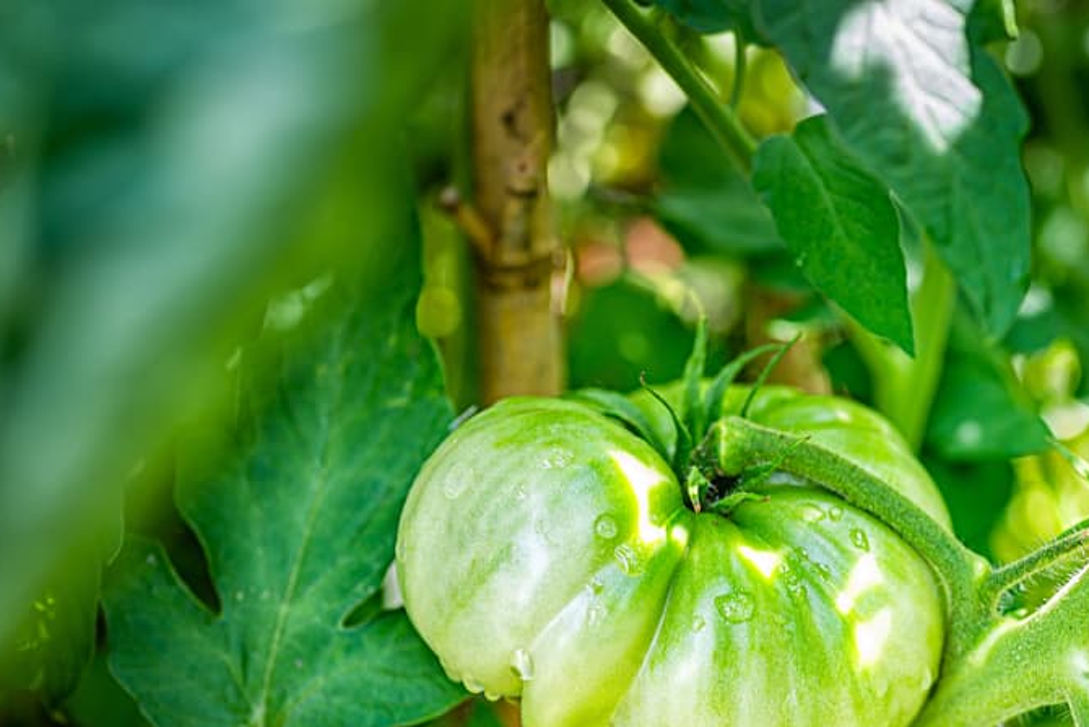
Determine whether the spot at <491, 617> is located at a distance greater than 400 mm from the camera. no
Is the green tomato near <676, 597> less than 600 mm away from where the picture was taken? yes
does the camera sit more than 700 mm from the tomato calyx no
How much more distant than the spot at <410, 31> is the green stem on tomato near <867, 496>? Close to 127 mm.
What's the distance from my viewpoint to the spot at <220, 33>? The camera is 190 mm from the spot at <220, 33>.
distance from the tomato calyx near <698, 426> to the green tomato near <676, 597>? I'd say 35 mm.
